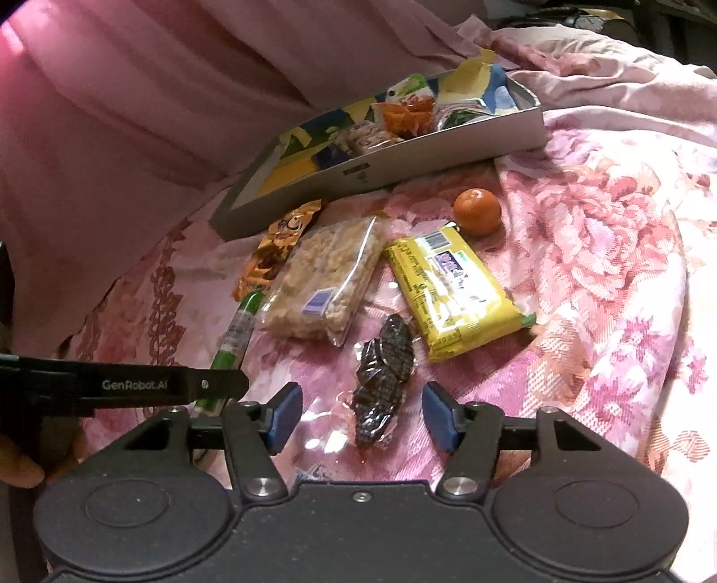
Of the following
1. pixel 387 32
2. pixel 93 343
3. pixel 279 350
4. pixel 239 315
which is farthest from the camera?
pixel 387 32

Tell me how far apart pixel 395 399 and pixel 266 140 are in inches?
21.77

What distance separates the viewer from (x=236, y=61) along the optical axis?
44.5cm

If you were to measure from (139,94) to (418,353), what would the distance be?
58.7 centimetres

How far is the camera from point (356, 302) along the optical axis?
7.83 inches

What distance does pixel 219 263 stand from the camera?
31.4 cm

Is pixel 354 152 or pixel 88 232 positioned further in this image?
pixel 88 232

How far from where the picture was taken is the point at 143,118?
40.1 cm

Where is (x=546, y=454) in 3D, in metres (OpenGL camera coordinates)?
(0.042, -0.033, -0.063)

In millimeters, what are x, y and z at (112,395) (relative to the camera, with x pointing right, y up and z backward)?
(-102, -35, -106)

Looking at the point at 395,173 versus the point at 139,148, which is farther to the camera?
the point at 139,148

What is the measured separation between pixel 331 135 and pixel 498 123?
296mm

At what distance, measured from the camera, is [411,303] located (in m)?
0.189

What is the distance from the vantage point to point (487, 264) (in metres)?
0.198

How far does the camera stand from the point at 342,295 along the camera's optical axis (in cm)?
19.5

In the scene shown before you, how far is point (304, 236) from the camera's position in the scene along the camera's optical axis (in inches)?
10.16

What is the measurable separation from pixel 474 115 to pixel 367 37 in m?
0.401

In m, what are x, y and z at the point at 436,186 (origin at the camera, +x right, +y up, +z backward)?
(0.062, 0.102, -0.262)

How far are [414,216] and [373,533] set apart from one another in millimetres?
234

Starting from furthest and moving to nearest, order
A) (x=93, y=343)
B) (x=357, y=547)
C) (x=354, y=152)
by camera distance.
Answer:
(x=93, y=343) > (x=354, y=152) > (x=357, y=547)

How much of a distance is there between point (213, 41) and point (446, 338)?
62.5 centimetres

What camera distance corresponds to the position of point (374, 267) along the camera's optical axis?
0.695 ft

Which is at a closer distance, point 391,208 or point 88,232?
point 391,208
